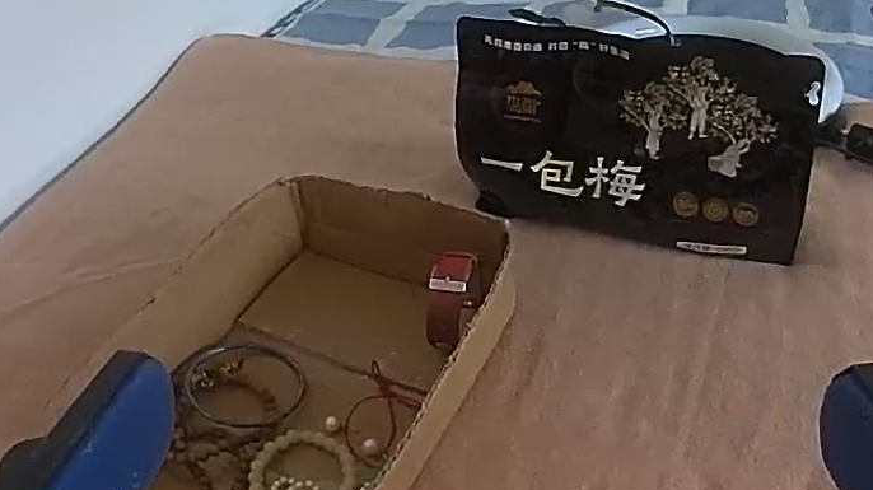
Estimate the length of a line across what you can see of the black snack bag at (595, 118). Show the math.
Physical size ≈ 23.7 cm
Edge pixels: (455, 92), (815, 161)
Apparent size = sqrt((815 - 455)^2 + (161 - 92)^2) = 367 px
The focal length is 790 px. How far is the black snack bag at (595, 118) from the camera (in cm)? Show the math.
Depth = focal length * physical size / apparent size = 790 * 23.7 / 367 = 51.0 cm
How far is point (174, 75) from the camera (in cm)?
74.9
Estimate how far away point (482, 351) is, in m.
0.419
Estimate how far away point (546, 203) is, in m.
0.528
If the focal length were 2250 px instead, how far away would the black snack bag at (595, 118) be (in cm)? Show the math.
Depth = focal length * physical size / apparent size = 2250 * 23.7 / 367 = 145.3 cm
